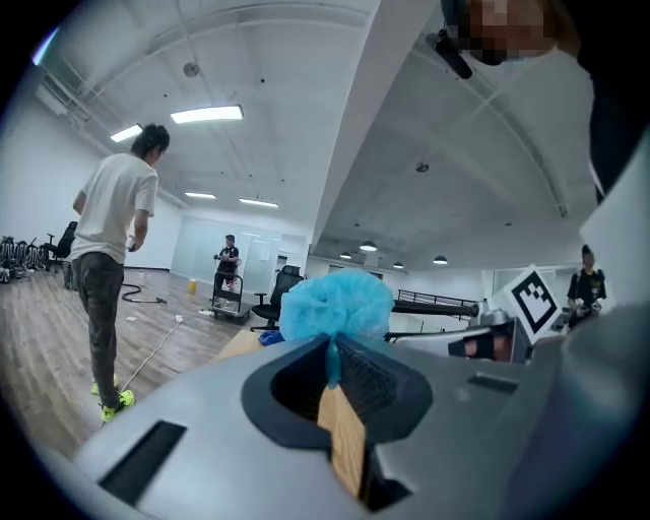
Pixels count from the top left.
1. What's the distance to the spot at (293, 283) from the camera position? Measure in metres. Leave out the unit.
2.46
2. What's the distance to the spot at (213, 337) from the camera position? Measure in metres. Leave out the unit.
1.66
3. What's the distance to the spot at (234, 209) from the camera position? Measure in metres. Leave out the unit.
5.21
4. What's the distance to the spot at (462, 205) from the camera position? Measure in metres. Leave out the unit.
3.39
